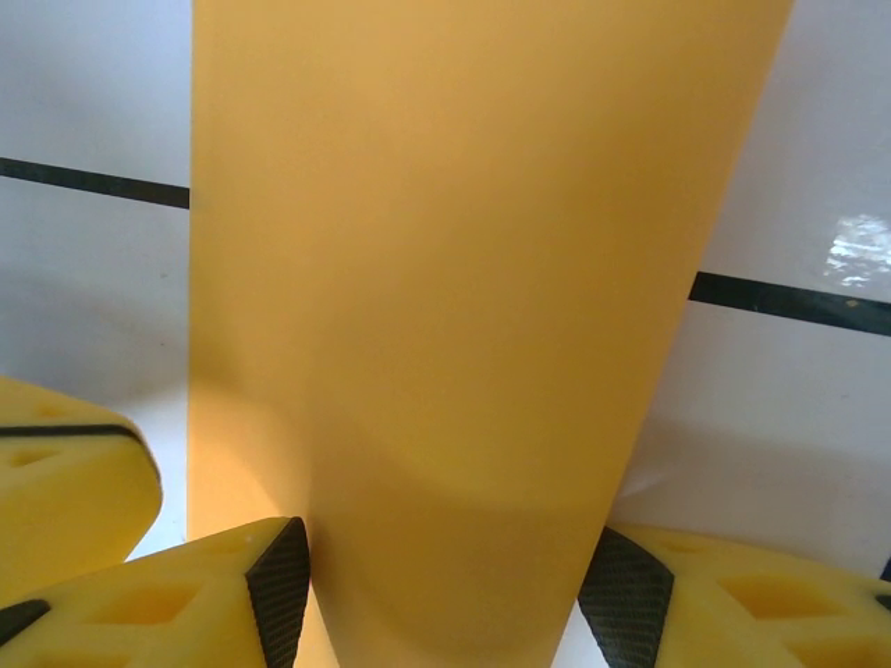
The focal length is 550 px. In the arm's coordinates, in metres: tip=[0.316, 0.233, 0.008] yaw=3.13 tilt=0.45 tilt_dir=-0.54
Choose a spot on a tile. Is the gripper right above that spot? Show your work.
Tile: pixel (93, 70)
Where the gripper would land: (457, 542)
Gap right in the picture ≈ -0.070 m
Gap up in the picture ≈ 0.081 m
Picture right, in the arm's axes = (cos(yaw), sin(yaw)) = (cos(3.13), sin(3.13)) = (-1.000, 0.012)
Picture up, in the arm's axes = (-sin(yaw), cos(yaw)) = (-0.012, -1.000)
Move = gap right × picture right + gap up × picture up = -0.070 × (-1.000, 0.012) + 0.081 × (-0.012, -1.000) = (0.069, -0.082) m
Goal = tip + move = (0.316, 0.233) + (0.069, -0.082) = (0.385, 0.151) m
Length of the move = √(0.069² + (-0.082)²) = 0.107 m
Lined up (within 0.02 m)? 0.107 ≥ 0.02, so no
